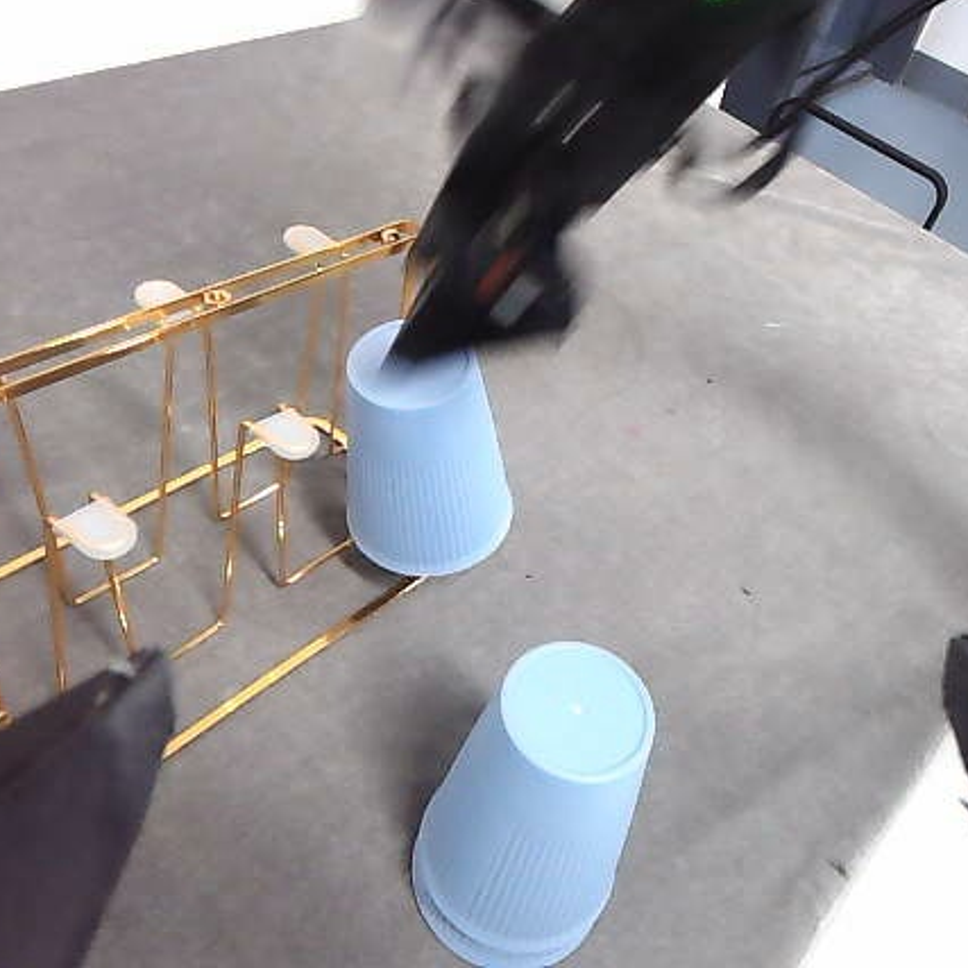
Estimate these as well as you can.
Measured only along the gripper's pointing direction, how far away from the fingertips is the light blue ribbed cup @ column 527, row 819? Answer in mm. -> 188 mm
To center the light blue ribbed cup @ column 527, row 819 on the gripper's axis, what sideways and vertical motion is required? Answer in mm. -> left 13 mm / down 188 mm
